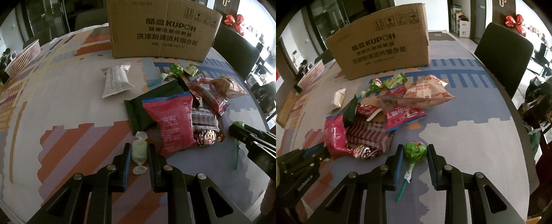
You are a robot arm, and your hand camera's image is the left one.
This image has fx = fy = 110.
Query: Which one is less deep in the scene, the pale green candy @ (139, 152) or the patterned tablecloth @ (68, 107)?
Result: The pale green candy
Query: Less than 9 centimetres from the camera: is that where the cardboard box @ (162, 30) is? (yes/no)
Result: No
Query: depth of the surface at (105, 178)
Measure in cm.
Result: 6.1 centimetres
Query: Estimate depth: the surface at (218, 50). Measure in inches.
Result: 20.2 inches
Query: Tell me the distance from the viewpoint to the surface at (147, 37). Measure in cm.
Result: 18.4 centimetres
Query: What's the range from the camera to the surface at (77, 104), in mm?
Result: 159 millimetres
